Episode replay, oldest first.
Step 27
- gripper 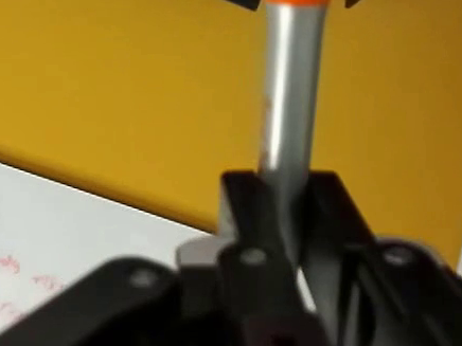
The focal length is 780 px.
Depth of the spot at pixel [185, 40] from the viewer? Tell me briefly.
The depth is 1.54 metres.
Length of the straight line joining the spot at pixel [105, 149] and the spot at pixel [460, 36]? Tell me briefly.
~0.69 metres
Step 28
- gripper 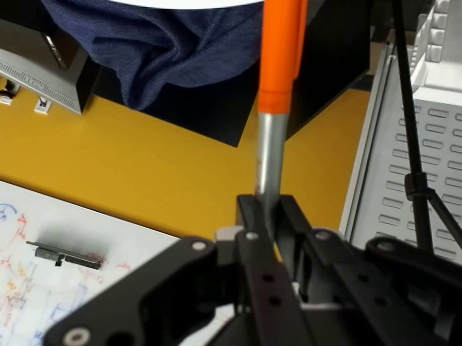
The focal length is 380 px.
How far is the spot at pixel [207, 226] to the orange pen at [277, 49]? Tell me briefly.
That's roughly 1.42 metres.
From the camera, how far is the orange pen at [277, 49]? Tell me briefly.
I'd estimate 0.14 metres.
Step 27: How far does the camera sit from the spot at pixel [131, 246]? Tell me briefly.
I'd estimate 1.44 metres.
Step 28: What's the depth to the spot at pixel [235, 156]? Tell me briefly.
The camera is 1.61 metres from the spot at pixel [235, 156].
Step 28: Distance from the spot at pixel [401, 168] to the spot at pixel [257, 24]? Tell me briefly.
Close to 0.77 metres.
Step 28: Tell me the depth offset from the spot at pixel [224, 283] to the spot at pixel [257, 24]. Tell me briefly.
0.45 metres.
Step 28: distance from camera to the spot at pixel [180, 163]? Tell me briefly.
Depth: 1.64 metres.
